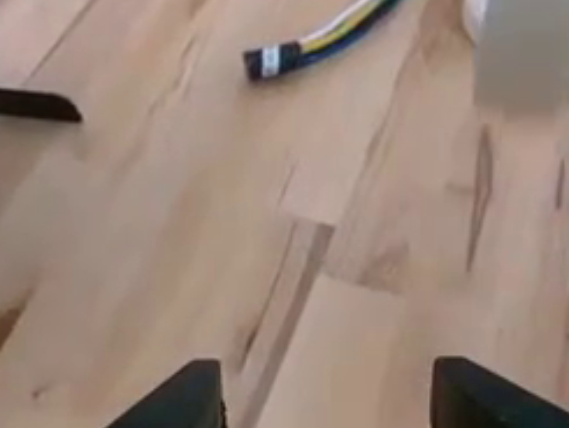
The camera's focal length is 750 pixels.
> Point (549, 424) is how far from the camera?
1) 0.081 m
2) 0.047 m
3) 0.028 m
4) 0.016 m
1
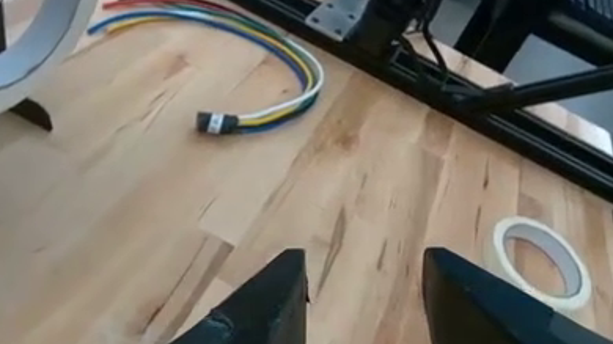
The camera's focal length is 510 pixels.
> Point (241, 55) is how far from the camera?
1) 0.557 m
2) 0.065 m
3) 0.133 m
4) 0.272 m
1
